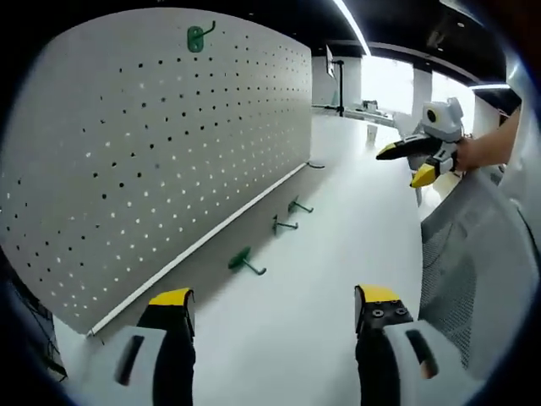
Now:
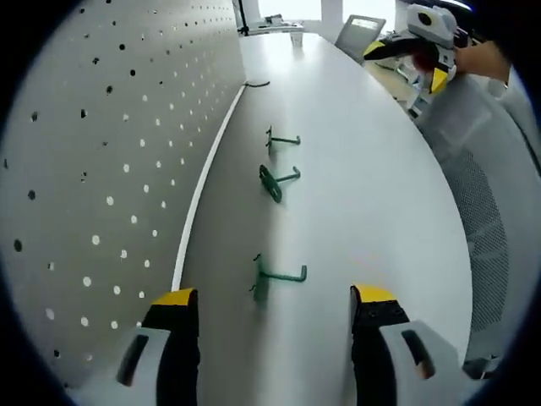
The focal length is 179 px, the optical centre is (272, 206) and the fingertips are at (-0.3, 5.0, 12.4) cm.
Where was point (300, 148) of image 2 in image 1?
[311, 215]
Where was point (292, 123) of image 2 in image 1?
[318, 198]
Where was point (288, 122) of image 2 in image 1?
[315, 196]
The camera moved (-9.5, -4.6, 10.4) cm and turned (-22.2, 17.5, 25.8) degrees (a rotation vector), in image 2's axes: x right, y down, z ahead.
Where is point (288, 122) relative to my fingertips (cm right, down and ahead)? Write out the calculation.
Match in image 1: (315, 196)
Lens distortion: small
Corrected for the turn = (315, 196) rotated by (22.2, -17.5, -25.8) degrees = (236, 117)
Parallax in x = 236 − 288 = -52 px
Pixels from centre = 236 − 272 = -36 px
Depth = (focal length × move right − pixels from centre × move ahead) / parallax = (179 × (-9.5) − (-36) × 10.4) / (-52) = (-1700.5 − (-374.4)) / (-52) = -1326.1 / (-52) = 25.5 cm
Right of the camera ≈ 2.4 cm
Down from the camera ≈ -13.1 cm
Offset = (right, down, depth) − fingertips = (2.4, -13.1, 25.5) − (-0.3, 5.0, 12.4) = (2.7, -18.1, 13.1) cm
Is that point where the fingertips would close? no
